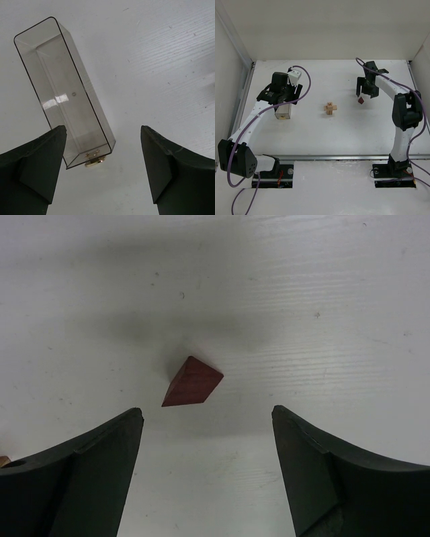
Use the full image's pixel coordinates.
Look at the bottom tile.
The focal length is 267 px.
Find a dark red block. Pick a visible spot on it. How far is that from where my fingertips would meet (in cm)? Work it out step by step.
Where the fingertips would meet: at (206, 412), depth ≈ 14.9 cm
Dark red block: at (192, 383), depth ≈ 17.9 cm
Forward = object depth - fingertip depth = 17.9 - 14.9 = 3.0 cm
Right of the fingertips ≈ -1.1 cm
Down from the fingertips ≈ -1.6 cm
Distance = sqrt(forward^2 + right^2 + down^2) = sqrt(3.0^2 + (-1.1)^2 + (-1.6)^2) = 3.6 cm
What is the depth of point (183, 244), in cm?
14.9
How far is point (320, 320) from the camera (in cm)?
16.9
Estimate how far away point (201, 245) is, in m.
0.150
